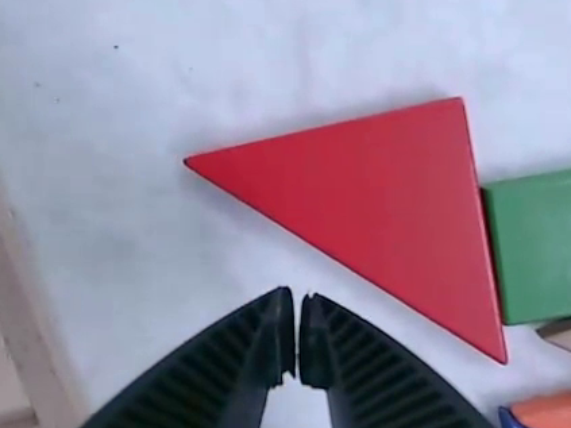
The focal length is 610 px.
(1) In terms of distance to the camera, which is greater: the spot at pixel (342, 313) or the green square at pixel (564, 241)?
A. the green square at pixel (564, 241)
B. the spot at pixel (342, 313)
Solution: A. the green square at pixel (564, 241)
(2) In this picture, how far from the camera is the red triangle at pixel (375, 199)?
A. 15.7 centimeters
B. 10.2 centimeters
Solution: A. 15.7 centimeters
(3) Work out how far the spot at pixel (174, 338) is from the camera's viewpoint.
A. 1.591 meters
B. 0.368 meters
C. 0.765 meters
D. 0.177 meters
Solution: D. 0.177 meters
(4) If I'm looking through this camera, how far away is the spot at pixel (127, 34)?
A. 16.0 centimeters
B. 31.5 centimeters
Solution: A. 16.0 centimeters
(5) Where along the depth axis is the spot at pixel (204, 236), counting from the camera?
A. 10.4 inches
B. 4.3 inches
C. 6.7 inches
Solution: C. 6.7 inches
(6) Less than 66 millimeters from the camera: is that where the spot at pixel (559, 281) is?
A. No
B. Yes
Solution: A. No
